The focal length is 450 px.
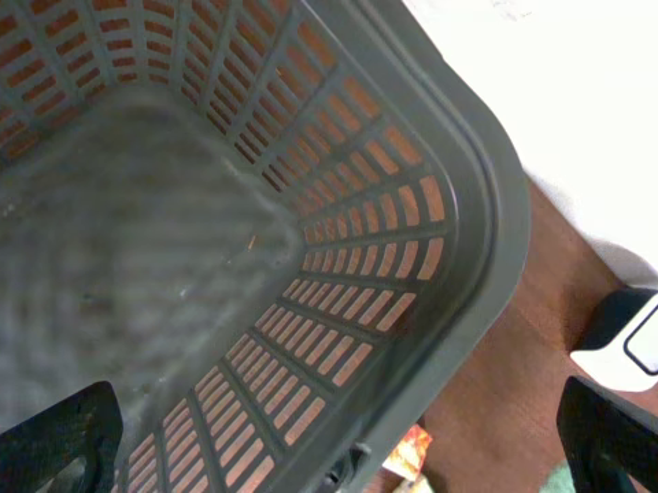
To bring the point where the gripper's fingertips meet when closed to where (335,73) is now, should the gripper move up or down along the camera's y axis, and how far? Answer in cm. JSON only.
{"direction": "up", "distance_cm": 12.8}

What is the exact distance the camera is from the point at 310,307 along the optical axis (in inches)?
13.54

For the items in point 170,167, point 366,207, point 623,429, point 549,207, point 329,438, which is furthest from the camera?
point 549,207

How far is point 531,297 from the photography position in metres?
0.561

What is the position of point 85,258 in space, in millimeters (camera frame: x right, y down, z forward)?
(-208, 10, 385)

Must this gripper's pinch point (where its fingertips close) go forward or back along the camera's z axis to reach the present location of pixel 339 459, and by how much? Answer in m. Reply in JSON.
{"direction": "forward", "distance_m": 0.086}

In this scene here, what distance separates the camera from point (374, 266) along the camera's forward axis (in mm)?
303

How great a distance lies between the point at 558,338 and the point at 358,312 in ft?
1.357

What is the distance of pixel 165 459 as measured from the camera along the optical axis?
0.312 meters

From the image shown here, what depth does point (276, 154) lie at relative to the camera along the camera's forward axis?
36.7cm

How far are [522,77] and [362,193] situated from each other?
0.928 feet

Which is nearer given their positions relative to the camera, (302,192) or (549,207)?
(302,192)

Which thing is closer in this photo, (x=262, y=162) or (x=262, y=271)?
(x=262, y=162)

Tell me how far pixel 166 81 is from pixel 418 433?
0.426 metres

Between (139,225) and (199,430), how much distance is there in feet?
0.622

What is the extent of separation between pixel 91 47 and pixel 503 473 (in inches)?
23.76

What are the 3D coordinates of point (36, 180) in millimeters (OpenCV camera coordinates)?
(-243, -55, 375)

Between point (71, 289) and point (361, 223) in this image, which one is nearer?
point (361, 223)

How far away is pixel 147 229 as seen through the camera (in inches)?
15.81

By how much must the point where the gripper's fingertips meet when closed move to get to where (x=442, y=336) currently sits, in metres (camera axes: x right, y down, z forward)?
(0.049, 0.007, 0.105)

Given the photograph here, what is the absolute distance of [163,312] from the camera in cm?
40.1

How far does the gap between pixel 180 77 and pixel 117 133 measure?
0.256 feet

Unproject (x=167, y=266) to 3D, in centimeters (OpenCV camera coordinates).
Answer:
(-14.5, 1.8, 40.5)

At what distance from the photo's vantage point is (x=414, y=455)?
46.6 cm

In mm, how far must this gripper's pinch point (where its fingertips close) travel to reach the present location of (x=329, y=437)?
109

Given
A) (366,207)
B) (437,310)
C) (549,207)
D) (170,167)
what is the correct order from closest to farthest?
1. (437,310)
2. (366,207)
3. (170,167)
4. (549,207)

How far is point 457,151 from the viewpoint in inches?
8.43
